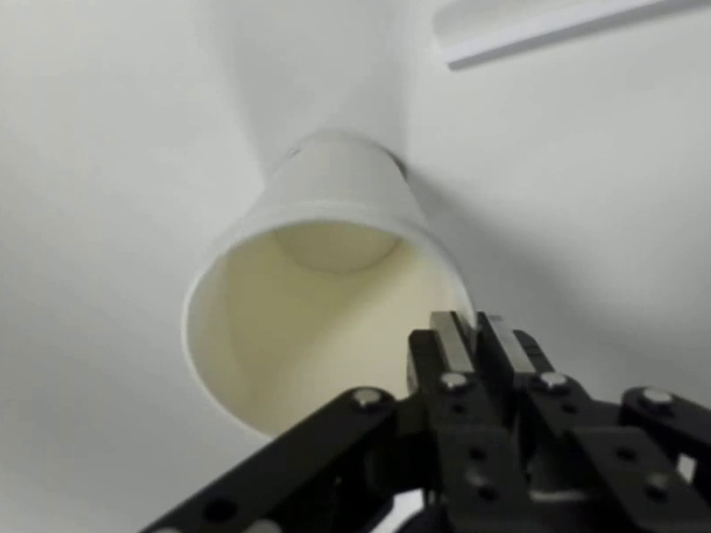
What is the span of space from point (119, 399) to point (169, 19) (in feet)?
0.584

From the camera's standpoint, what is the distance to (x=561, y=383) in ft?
0.408

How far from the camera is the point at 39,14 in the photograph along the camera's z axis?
0.215 m

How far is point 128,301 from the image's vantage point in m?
0.267

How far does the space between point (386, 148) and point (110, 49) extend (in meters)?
0.106

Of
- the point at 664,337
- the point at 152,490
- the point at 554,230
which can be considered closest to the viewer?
the point at 554,230

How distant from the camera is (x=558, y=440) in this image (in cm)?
10.6

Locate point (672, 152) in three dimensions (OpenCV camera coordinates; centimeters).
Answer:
(11.9, -4.3, 22.9)

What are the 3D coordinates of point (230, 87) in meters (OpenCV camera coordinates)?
(-0.046, -0.066, 0.224)

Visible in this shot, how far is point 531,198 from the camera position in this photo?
23.9cm

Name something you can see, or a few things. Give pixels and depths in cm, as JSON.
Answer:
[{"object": "off-white cup", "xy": [322, 315], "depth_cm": 22.9}, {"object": "white spoon", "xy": [586, 1], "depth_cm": 20.6}]

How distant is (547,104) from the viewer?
0.223 m

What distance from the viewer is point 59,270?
261mm

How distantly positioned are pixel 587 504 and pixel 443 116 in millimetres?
161

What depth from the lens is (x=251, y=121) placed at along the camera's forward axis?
229mm

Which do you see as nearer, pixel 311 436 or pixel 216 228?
pixel 311 436

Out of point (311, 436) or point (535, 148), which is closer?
point (311, 436)

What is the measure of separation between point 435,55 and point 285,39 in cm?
5.3
